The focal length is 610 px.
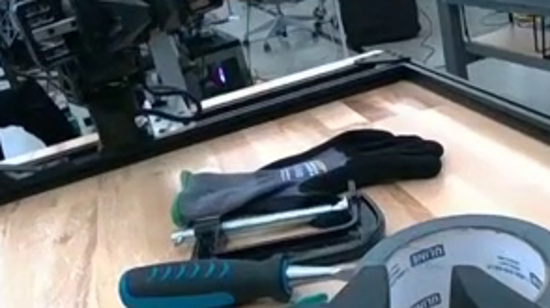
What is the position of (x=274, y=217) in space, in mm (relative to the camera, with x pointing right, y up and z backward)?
(1, -53, -502)

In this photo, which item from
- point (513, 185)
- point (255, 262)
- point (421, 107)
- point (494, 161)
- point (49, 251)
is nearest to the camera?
point (255, 262)

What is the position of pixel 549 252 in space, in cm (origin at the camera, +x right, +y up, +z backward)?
(12.5, -4.5, -25.9)

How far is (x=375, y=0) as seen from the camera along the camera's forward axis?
4.607 meters

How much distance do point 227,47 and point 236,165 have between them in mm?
2435

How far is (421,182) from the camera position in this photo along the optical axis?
52.3 centimetres

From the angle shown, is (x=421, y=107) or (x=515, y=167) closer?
(x=515, y=167)

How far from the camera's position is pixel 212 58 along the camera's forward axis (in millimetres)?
3015

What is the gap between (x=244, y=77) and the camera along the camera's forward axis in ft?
10.335

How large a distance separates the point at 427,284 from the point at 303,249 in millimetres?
149

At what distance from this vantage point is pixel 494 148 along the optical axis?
547 millimetres

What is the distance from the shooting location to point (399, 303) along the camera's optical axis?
0.304m

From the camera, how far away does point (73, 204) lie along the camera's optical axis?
2.247ft

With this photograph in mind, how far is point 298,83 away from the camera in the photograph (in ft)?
2.792

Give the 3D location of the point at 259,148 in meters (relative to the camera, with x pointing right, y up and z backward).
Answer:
(-0.015, 0.006, -0.707)

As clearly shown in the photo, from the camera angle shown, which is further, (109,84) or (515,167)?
(109,84)

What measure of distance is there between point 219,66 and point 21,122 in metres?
0.948

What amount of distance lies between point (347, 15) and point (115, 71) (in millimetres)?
4157

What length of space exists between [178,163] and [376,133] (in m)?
0.251

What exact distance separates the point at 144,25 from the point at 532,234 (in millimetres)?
370

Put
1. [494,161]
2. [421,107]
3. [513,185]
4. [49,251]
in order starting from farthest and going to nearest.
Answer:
[421,107] > [49,251] > [494,161] > [513,185]

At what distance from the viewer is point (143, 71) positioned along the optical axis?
0.727 meters

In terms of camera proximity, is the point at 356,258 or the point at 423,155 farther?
the point at 423,155
